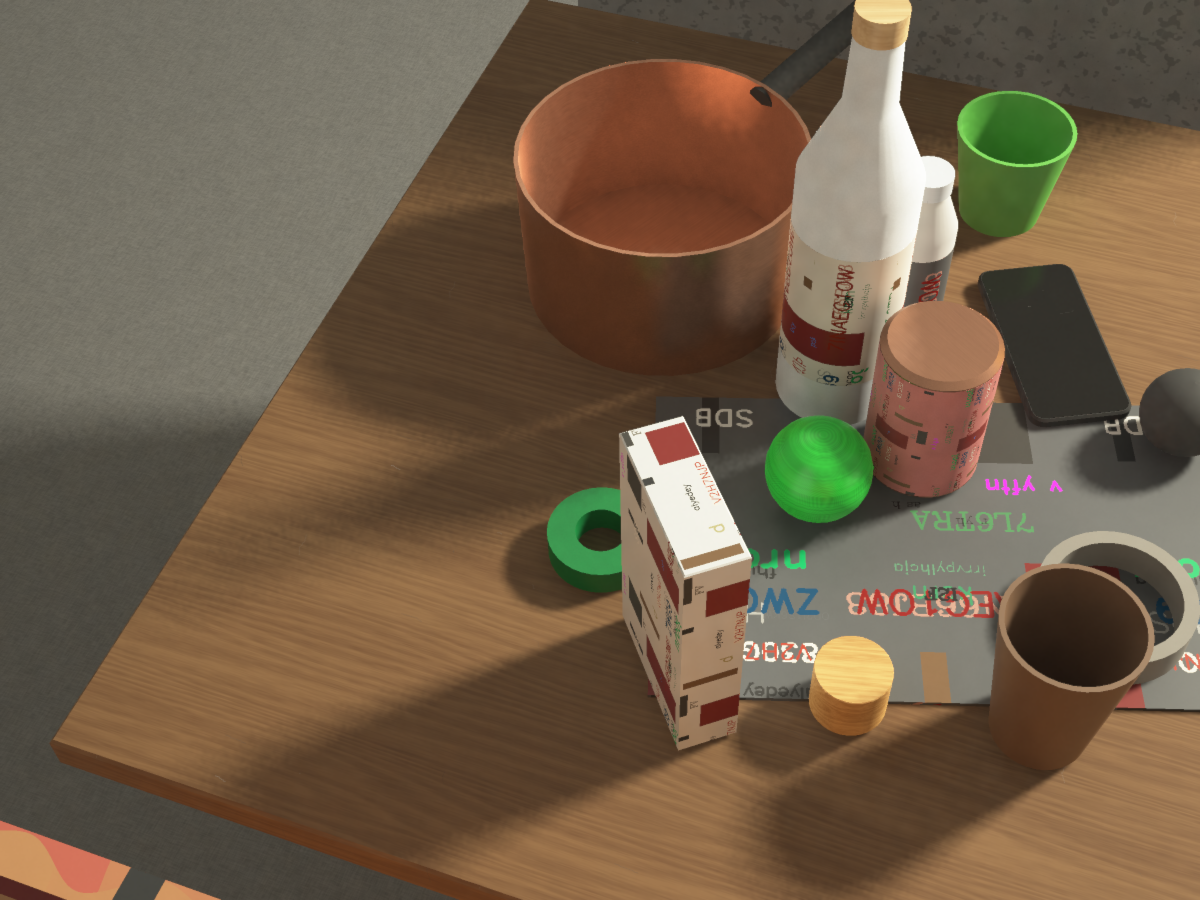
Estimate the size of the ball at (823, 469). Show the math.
True span ≈ 6.5 cm
Endpoints: (765, 469), (872, 469)
Apparent span = 872 − 765 = 107 px
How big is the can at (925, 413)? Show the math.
True span ≈ 12.5 cm
Endpoints: (905, 494), (953, 303)
Apparent span = √((953 − 905)² + (494 − 303)²) = 197 px
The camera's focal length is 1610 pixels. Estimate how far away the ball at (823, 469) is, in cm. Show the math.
Distance = focal length × true span / apparent span = 1610 × 6.5 / 107 = 97.8 cm
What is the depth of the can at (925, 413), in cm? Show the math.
Distance = focal length × true span / apparent span = 1610 × 12.5 / 197 = 102.2 cm
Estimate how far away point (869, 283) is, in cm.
96.1
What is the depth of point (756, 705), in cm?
93.4
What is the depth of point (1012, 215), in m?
1.155
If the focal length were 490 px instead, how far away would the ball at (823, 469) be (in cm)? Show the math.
Distance = focal length × true span / apparent span = 490 × 6.5 / 107 = 29.8 cm
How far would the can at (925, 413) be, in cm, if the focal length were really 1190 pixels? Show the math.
Distance = focal length × true span / apparent span = 1190 × 12.5 / 197 = 75.5 cm
